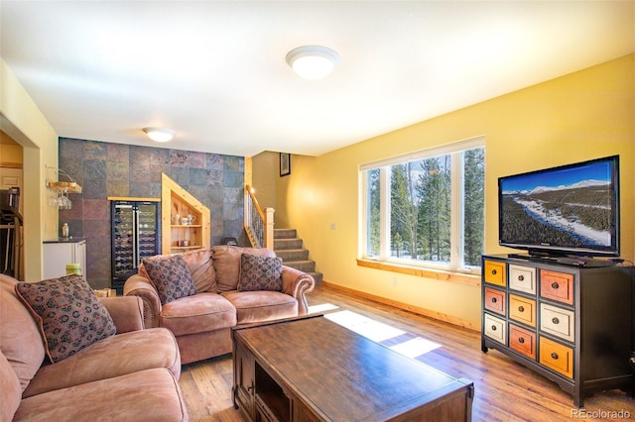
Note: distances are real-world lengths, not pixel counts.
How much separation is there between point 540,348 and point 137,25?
359 centimetres

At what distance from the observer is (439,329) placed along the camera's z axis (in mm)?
3635

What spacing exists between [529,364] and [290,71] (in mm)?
2999

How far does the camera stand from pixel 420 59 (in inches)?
101

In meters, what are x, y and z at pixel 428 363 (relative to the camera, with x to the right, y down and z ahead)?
(0.94, 1.30, 2.81)

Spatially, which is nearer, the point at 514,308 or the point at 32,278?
the point at 514,308

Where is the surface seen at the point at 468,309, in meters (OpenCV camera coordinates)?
(1.68, 1.10, 3.66)

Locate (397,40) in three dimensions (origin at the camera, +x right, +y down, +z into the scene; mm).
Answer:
(553, -1185, 2281)

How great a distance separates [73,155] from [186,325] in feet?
13.8

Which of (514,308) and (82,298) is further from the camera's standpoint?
(514,308)

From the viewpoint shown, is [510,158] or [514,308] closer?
[514,308]

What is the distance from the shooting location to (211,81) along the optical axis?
2971 millimetres

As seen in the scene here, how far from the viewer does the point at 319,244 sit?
6.30 meters

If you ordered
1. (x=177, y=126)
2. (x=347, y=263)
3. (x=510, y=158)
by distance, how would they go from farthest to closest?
(x=347, y=263)
(x=177, y=126)
(x=510, y=158)

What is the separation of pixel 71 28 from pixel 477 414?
3610 mm

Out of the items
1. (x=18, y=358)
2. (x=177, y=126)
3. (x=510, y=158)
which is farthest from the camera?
(x=177, y=126)

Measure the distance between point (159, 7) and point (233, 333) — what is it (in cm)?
206

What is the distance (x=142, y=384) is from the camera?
1.46m

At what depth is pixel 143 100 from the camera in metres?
3.48

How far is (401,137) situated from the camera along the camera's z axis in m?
4.51

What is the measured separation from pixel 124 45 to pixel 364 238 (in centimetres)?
397

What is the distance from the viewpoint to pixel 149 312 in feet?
8.73

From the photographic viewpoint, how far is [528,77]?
2902 millimetres
